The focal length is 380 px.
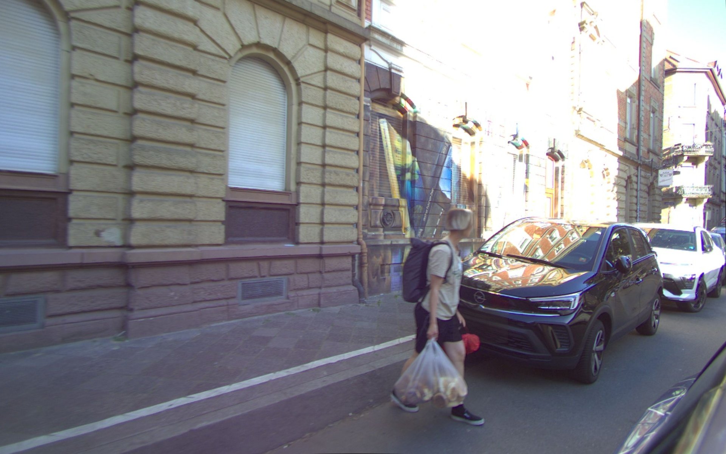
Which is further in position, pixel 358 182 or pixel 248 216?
pixel 358 182

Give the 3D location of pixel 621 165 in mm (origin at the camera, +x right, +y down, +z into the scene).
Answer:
(11930, -2488, 16974)

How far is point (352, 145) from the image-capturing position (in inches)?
254

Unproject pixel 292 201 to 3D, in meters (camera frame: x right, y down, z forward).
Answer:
(-1.04, -0.33, 5.91)

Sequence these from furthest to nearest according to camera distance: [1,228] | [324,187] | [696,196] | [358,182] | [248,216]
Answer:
1. [696,196]
2. [358,182]
3. [324,187]
4. [248,216]
5. [1,228]

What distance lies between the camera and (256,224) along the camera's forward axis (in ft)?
18.4

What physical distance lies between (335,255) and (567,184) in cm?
1052

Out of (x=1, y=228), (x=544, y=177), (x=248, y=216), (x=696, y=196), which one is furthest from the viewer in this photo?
(x=696, y=196)

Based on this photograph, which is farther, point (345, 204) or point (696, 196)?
point (696, 196)

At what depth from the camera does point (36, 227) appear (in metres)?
4.11

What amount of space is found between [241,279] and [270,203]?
3.86ft

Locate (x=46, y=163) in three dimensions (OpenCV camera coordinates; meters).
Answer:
(-3.55, -0.65, 4.28)

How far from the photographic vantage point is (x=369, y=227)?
23.9 feet

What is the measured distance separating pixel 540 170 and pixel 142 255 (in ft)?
36.5

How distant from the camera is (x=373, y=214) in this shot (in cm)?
735

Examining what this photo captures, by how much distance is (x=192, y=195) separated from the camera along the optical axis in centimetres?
487

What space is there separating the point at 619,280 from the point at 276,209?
458 centimetres

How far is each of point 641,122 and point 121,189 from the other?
22.8 meters

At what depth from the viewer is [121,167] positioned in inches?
176

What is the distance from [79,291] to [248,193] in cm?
229

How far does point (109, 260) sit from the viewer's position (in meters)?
4.32

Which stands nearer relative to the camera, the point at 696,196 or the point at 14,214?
the point at 14,214

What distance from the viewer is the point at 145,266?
14.7 feet
